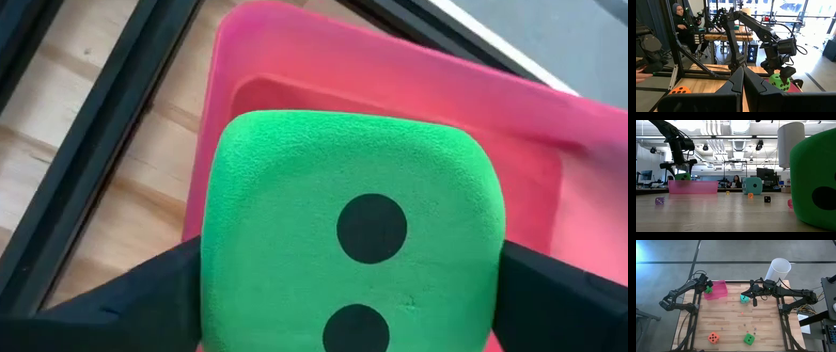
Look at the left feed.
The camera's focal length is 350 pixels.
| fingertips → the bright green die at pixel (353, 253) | 1.1in |
